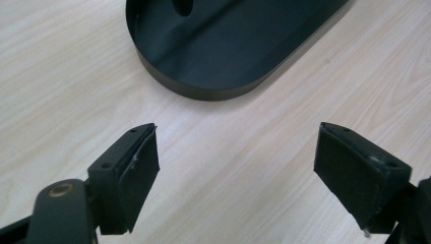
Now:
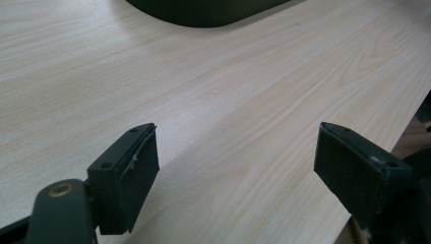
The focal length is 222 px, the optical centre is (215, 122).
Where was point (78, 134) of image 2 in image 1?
[156, 230]
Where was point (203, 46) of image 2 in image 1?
[237, 120]
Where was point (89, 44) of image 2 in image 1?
hidden
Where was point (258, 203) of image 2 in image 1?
out of view
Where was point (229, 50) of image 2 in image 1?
[260, 118]
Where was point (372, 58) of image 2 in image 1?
[410, 84]
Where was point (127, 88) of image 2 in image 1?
[181, 182]
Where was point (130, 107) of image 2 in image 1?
[187, 199]
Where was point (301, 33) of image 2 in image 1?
[331, 73]
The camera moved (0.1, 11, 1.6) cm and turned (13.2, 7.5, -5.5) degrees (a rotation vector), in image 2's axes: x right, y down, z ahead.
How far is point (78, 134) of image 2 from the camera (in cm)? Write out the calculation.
Same point in image 1: (156, 230)
Lens distortion: small
Corrected for the turn = (156, 230) rotated by (-13.2, -7.5, 5.5) degrees = (96, 302)
Shift in y = 302 − 134 = 168 px
Pixels from centre = 302 − 122 = 180 px
Depth = (focal length × move down − pixels from centre × move ahead) / shift = (222 × 11 − 180 × 1.6) / 168 = (2442 − 288) / 168 = 2154 / 168 = 12.8 cm
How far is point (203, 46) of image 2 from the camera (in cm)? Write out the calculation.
Same point in image 1: (237, 120)
Lens distortion: small
Corrected for the turn = (237, 120) rotated by (-13.2, -7.5, 5.5) degrees = (206, 173)
Shift in y = 173 − 46 = 127 px
Pixels from centre = 173 − 122 = 51 px
Depth = (focal length × move down − pixels from centre × move ahead) / shift = (222 × 11 − 51 × 1.6) / 127 = (2442 − 81.6) / 127 = 2360.4 / 127 = 18.6 cm
